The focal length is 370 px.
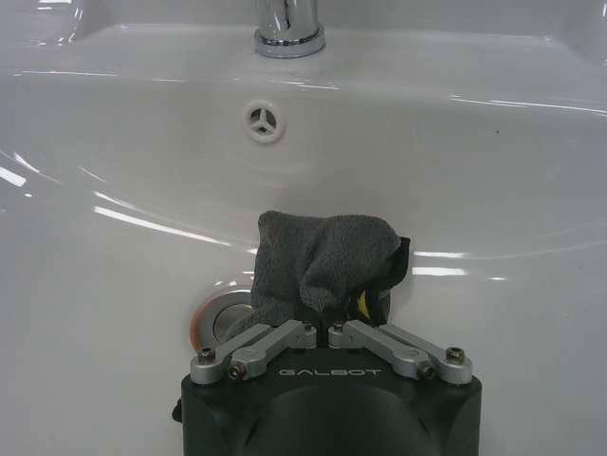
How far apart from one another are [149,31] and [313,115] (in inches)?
6.97

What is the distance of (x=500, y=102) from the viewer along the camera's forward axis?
0.195 meters

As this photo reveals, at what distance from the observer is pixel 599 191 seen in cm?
20.6

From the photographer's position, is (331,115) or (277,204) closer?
(331,115)

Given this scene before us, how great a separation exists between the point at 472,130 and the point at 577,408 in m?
0.163

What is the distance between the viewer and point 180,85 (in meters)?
0.238

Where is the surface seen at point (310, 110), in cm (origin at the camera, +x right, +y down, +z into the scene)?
(0.8, -7.3, 22.3)

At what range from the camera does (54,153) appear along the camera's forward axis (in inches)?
10.98

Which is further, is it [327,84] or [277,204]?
[277,204]

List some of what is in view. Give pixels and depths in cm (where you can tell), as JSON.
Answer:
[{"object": "drain", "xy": [221, 315], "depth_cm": 25.3}, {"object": "dark grey towel", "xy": [319, 259]}]

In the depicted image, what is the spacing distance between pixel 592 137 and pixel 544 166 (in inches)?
0.94

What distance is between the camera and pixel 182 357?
238 mm

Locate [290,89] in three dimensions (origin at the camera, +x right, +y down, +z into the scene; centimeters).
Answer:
(-0.5, -8.6, 22.3)

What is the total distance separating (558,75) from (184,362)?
284 mm

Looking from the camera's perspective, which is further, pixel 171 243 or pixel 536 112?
pixel 171 243

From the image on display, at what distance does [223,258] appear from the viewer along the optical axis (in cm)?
27.3

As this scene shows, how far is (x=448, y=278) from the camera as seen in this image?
24.2 centimetres

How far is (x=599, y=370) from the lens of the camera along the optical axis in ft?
0.679
